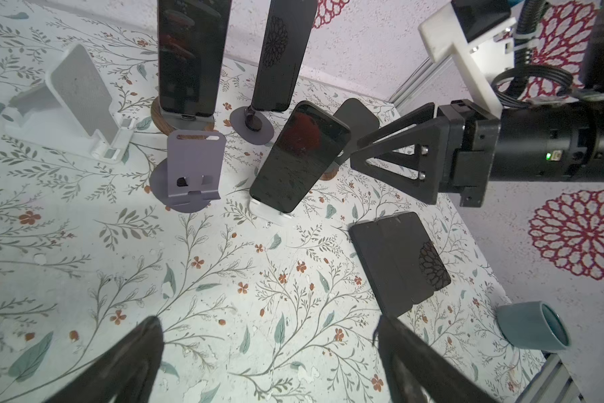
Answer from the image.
Roughly where is the black phone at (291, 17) relative to the camera, in mm? Use x forward, y right, z up for the axes and give x, y, z.
(299, 24, 226)

